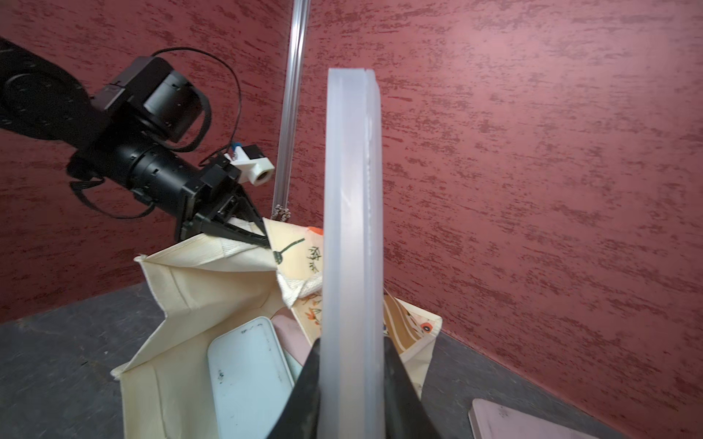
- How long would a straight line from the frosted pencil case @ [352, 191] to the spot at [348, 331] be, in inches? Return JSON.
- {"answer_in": 1.5}
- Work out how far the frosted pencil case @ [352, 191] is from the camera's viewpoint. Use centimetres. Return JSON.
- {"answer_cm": 7.8}
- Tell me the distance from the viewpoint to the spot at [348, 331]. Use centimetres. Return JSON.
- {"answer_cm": 7.0}
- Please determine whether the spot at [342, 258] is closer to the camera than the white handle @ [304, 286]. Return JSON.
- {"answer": true}
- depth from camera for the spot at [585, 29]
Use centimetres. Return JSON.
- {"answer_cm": 39.7}
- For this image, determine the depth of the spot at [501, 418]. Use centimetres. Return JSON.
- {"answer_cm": 37.2}
